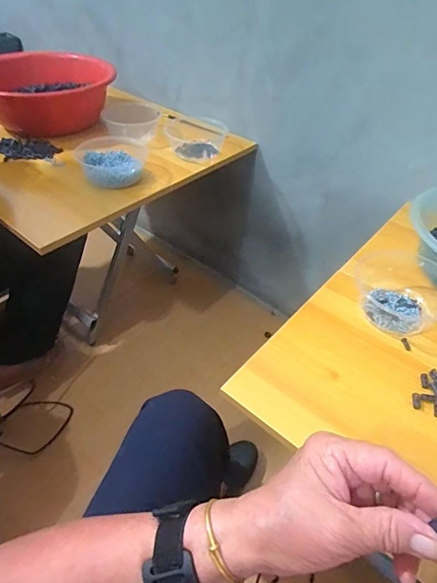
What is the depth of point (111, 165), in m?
0.800
